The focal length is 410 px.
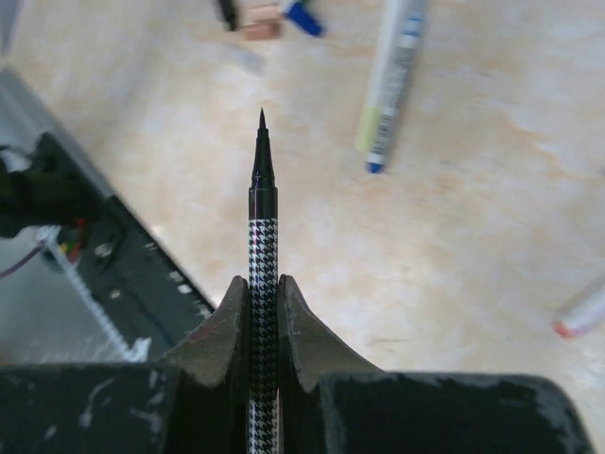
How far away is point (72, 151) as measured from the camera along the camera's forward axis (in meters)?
0.479

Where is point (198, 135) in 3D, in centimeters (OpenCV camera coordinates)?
(-9.9, -8.6, 38.1)

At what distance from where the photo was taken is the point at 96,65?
0.450 metres

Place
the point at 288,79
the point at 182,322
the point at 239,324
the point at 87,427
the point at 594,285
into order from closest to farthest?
the point at 87,427 → the point at 239,324 → the point at 594,285 → the point at 288,79 → the point at 182,322

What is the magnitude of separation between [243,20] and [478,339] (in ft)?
1.019

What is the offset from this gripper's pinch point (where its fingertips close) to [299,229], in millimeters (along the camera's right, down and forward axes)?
(9, -20, 184)

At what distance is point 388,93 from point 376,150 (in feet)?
0.129

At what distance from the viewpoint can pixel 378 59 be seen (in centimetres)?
29.4

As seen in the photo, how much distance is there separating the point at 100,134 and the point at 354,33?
30.9 centimetres

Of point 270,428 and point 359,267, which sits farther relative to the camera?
point 359,267

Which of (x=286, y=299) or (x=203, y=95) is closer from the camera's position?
(x=286, y=299)

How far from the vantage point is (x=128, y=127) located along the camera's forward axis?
0.428 m

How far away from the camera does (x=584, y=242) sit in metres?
0.241

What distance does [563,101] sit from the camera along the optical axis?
243mm

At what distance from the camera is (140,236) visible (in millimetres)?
421

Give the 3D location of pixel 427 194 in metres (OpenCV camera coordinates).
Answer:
(0.085, -0.022, 0.283)

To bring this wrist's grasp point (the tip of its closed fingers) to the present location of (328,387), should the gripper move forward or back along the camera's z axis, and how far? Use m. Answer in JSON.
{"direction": "back", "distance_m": 0.115}

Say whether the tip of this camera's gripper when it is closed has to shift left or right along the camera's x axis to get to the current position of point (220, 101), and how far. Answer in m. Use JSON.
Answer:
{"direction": "left", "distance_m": 0.062}

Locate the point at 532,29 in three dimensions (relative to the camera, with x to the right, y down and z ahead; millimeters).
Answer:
(136, -117, 249)

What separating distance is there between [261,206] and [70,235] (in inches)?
17.38

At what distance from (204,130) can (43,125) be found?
275mm

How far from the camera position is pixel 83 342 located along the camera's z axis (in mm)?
474

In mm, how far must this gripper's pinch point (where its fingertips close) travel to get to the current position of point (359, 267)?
170

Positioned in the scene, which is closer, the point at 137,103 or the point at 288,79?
the point at 288,79

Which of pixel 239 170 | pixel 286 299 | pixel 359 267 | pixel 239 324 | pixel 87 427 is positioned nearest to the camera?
pixel 87 427

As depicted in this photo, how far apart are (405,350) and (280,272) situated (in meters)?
0.115

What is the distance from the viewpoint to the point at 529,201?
0.833ft
